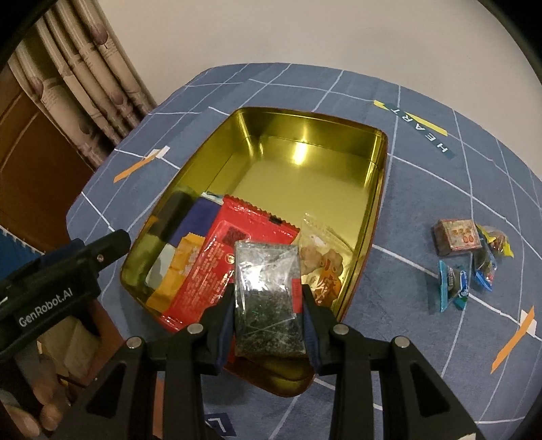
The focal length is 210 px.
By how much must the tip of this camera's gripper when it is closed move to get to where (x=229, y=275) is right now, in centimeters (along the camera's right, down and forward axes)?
(-2.7, -0.8, 1.0)

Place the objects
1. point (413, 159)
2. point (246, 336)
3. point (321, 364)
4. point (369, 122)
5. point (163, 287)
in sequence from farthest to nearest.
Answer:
point (369, 122) > point (413, 159) > point (163, 287) > point (246, 336) > point (321, 364)

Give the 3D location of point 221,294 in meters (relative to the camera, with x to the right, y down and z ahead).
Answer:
(-0.031, 0.041, 0.135)

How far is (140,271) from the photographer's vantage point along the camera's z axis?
0.172m

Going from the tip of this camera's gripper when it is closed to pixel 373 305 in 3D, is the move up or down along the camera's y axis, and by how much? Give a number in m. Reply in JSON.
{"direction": "down", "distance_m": 0.023}

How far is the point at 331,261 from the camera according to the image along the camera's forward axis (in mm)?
144

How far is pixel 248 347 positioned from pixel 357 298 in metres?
0.105

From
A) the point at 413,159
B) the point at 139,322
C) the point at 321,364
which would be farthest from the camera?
the point at 413,159

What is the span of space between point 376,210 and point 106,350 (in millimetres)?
330

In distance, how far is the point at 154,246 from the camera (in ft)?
0.599

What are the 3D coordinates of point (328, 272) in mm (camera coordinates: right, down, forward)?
(43, 27, 140)

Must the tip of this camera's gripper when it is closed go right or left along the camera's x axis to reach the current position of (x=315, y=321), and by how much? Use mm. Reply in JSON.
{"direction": "right", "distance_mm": 20}

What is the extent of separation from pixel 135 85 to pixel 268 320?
1.097m

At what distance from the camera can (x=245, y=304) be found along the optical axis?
0.102 meters

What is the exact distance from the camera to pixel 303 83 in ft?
1.045

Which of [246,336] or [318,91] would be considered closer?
[246,336]

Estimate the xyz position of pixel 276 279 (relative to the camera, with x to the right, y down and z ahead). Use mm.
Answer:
(5, 24, 108)

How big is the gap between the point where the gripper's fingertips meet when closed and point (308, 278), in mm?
29

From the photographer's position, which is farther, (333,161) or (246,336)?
(333,161)

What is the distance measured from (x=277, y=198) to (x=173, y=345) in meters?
0.173

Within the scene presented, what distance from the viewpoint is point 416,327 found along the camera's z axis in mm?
131

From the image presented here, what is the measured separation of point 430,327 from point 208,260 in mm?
195

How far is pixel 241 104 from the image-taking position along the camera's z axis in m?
0.313

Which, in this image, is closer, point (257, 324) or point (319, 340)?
point (319, 340)

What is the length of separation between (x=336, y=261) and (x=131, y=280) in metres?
0.179

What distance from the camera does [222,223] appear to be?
0.147 m

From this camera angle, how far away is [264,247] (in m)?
0.118
